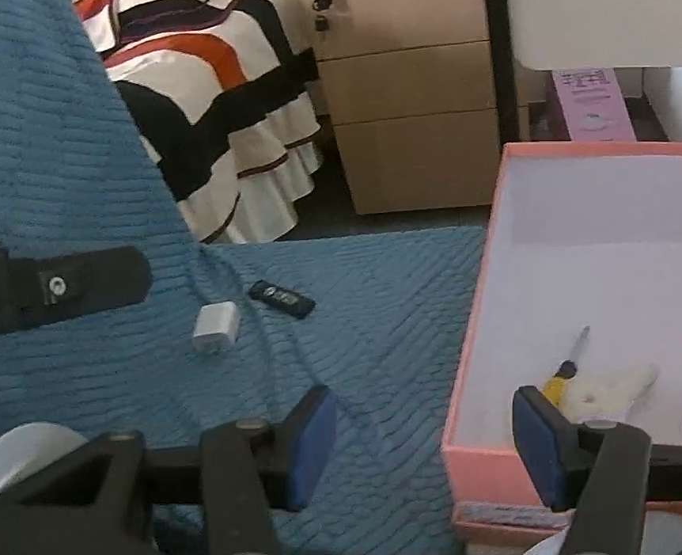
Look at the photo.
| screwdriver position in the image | (566, 370) |
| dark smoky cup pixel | Not in frame |
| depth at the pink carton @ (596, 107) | 123.4 cm |
